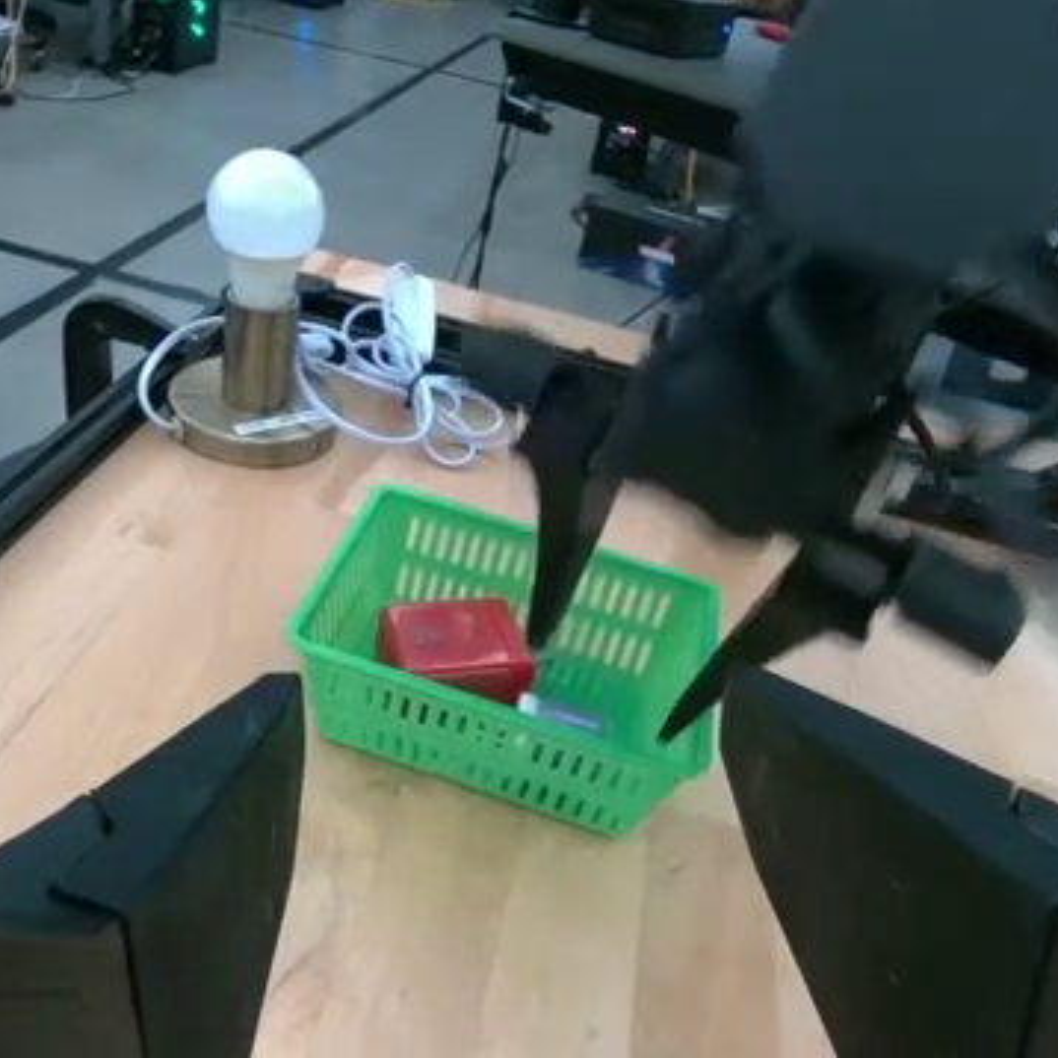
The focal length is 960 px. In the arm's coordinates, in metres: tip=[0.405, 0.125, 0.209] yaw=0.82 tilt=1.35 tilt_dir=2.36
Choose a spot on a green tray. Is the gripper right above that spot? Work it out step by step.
Green tray: at (353, 598)
Where the gripper would land: below the image
Offset right in the image ~ -0.015 m
Offset up in the image ~ 0.235 m
Image right, in the arm's axes = (cos(yaw), sin(yaw)) = (cos(0.82), sin(0.82)) = (0.682, 0.731)
Image up, in the arm's axes = (-sin(yaw), cos(yaw)) = (-0.731, 0.682)
Move = offset right * image right + offset up * image up = -0.015 * (0.682, 0.731) + 0.235 * (-0.731, 0.682) = (-0.182, 0.149) m
Target = tip + move = (0.405, 0.125) + (-0.182, 0.149) = (0.223, 0.274) m
Distance to move = sqrt((-0.182)**2 + 0.149**2) = 0.235 m
Lined up (within 0.02 m)? 0.235 >= 0.02, so no
